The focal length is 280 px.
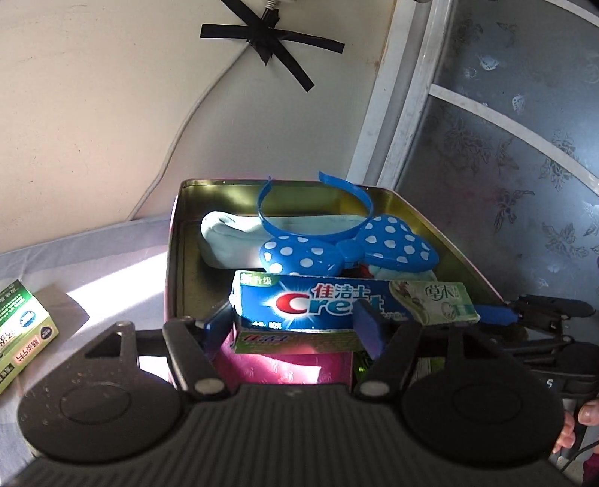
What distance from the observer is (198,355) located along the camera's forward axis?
7.5cm

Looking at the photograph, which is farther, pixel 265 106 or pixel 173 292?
pixel 265 106

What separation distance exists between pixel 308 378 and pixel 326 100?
16.62 inches

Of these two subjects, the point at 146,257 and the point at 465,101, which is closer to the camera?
the point at 146,257

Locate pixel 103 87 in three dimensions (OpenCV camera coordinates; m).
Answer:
(-0.211, -0.173, 0.226)

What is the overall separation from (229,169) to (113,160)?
0.174 metres

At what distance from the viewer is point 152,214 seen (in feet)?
1.198

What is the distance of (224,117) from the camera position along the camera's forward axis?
34.8 centimetres

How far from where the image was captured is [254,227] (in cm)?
27.7

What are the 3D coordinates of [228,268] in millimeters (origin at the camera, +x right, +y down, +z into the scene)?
(-66, 28, 285)

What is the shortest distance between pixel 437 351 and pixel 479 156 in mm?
450

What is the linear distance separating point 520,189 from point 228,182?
454 mm

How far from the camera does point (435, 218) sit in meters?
0.493

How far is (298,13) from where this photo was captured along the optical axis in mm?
299

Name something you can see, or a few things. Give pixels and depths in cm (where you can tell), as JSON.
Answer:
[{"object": "pale blue sock", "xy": [228, 239], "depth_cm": 25.5}, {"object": "taped cable", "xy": [270, 38]}, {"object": "open pink biscuit tin", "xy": [175, 239]}, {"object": "blue polka-dot headband", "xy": [347, 248], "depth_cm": 23.6}, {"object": "green box", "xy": [22, 330]}, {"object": "frosted glass door", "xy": [524, 149]}]

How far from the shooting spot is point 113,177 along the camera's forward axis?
0.977 ft

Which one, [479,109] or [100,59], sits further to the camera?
[479,109]

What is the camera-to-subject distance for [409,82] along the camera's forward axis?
440mm
